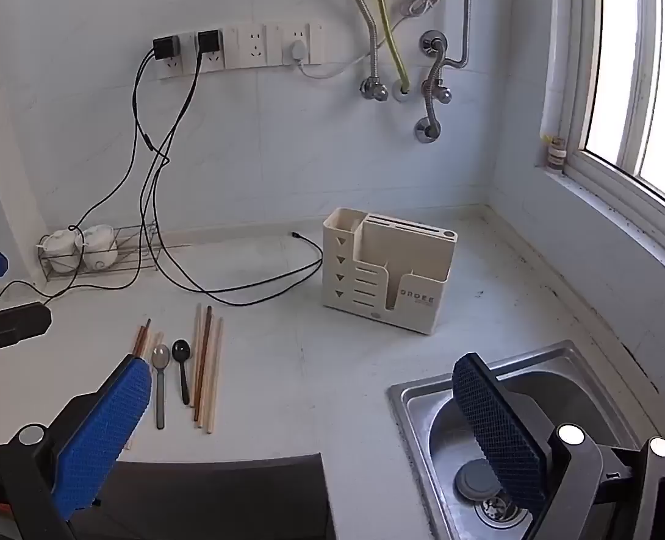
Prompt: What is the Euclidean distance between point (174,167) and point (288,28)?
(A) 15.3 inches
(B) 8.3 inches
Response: (A) 15.3 inches

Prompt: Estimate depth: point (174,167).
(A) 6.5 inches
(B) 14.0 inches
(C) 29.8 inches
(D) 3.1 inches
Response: (C) 29.8 inches

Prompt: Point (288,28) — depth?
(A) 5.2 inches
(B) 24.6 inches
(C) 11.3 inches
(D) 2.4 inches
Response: (B) 24.6 inches

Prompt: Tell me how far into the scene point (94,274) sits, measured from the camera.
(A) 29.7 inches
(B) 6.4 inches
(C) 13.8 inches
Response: (A) 29.7 inches

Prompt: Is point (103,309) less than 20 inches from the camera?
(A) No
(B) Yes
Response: (A) No

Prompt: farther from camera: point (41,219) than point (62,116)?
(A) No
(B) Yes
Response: (B) Yes

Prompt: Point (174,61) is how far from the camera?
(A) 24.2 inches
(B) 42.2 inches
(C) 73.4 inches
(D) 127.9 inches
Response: (A) 24.2 inches

